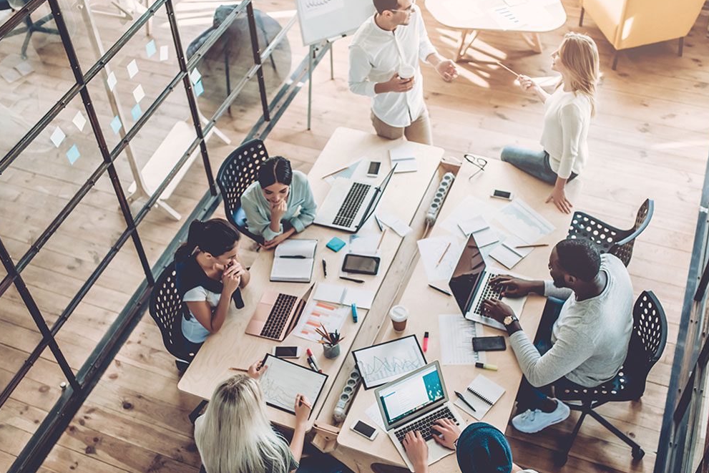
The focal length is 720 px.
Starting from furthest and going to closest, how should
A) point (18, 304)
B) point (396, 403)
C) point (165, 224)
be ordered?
point (165, 224) > point (18, 304) > point (396, 403)

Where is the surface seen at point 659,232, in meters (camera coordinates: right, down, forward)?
(2.16, -0.03, 5.09)

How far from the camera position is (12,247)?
362 cm

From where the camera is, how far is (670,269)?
15.9 feet

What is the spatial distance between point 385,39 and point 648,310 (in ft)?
7.52

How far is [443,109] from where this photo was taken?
20.0 ft

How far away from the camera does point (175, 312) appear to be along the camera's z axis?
3867mm

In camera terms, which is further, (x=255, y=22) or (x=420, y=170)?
(x=255, y=22)

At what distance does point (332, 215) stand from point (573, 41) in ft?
5.43

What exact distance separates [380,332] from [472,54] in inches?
147

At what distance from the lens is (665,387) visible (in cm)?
425

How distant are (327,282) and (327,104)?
2677mm

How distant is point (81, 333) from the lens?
461cm

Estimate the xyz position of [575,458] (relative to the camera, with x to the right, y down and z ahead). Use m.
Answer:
(1.23, 1.23, 3.99)

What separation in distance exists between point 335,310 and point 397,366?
0.47 metres

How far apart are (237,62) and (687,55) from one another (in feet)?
13.4

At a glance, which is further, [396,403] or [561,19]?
[561,19]

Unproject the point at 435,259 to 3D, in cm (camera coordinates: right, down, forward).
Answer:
(45, 13, 402)

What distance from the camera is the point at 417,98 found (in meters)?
4.88

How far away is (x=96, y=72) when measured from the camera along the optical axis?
12.6 ft

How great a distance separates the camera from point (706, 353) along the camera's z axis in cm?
366

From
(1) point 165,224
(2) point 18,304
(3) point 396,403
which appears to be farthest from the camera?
(1) point 165,224

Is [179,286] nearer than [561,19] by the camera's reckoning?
Yes
